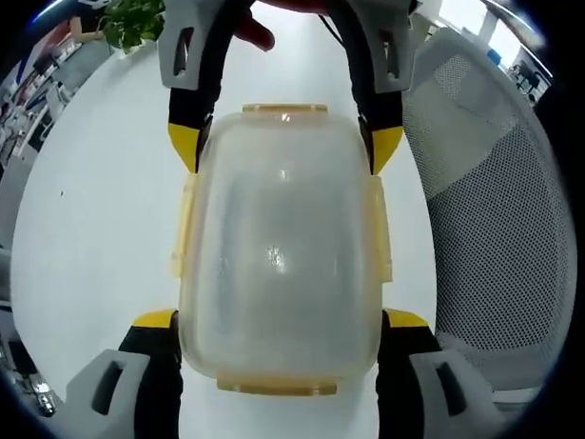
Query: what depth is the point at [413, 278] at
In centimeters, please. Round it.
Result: Roughly 17 centimeters.
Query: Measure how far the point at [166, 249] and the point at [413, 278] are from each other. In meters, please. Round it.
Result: Approximately 0.24 meters.
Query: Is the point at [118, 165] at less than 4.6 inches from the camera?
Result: No.
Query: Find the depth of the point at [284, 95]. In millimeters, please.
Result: The camera is 238 millimeters from the point at [284, 95].
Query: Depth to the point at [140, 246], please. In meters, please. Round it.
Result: 0.17 meters, roughly.
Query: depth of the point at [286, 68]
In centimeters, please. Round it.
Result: The depth is 26 centimeters.
